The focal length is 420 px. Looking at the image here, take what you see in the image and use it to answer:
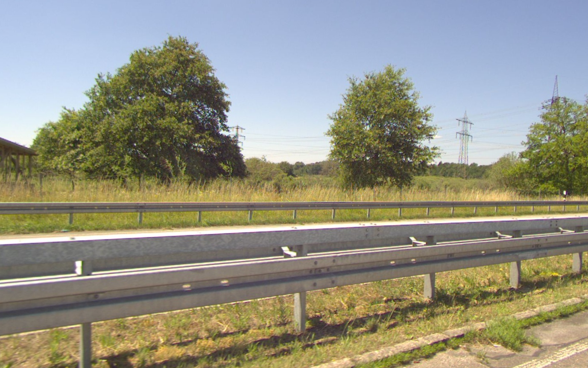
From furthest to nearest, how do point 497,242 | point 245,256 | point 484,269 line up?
point 484,269
point 497,242
point 245,256

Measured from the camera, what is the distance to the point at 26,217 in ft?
38.8

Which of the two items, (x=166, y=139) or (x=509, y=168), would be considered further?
(x=509, y=168)

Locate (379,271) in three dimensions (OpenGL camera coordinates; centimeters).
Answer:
(88, -86, -441)

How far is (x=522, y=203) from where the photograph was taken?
29.9m

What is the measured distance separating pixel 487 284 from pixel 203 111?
33071mm

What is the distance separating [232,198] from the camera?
660 inches

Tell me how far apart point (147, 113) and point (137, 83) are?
378cm

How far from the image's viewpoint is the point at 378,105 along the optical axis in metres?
30.1

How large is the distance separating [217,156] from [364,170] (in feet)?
40.3

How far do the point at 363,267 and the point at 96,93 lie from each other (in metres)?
34.7

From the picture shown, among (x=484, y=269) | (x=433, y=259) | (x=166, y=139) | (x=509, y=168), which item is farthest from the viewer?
(x=509, y=168)

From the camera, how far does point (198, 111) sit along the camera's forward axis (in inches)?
1521

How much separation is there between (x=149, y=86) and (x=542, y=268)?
3211 centimetres

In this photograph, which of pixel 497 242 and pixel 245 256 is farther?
pixel 497 242

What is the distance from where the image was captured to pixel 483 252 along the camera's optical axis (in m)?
5.53

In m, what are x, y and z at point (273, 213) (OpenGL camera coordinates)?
(-0.84, -1.15, -16.81)

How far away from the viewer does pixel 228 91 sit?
37331 millimetres

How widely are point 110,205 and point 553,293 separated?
445 inches

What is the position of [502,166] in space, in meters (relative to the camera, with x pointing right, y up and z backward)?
(26.37, 2.16, -54.88)

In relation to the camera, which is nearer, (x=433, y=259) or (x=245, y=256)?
(x=245, y=256)

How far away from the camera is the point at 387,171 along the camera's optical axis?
3131 cm

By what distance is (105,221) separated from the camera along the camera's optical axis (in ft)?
39.7
